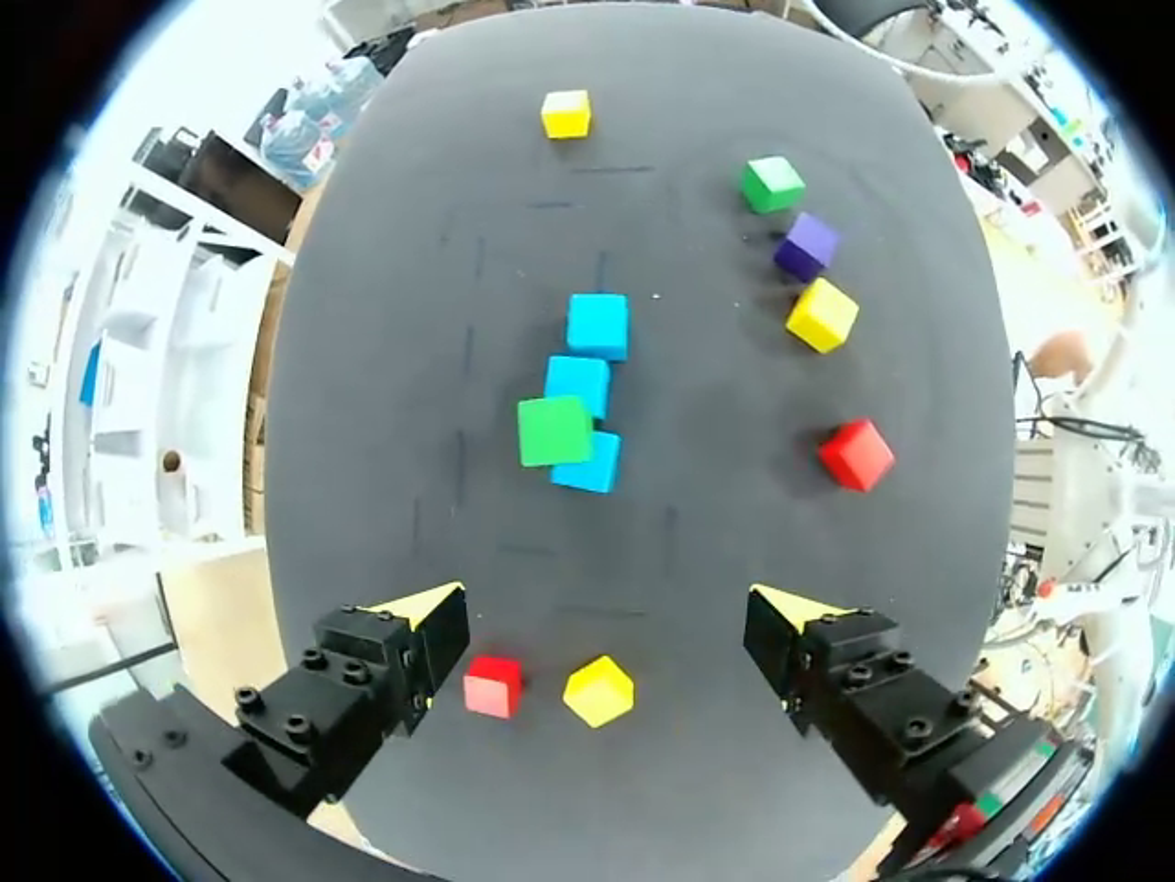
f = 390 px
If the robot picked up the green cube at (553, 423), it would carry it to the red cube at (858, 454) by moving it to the right in the frame.
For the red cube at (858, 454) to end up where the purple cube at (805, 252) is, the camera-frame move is 0.021 m left, 0.122 m up and 0.006 m forward.
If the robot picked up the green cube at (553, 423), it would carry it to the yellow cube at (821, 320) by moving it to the right in the frame.
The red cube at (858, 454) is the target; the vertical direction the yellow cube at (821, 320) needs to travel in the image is down.
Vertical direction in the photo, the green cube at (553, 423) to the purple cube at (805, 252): up.
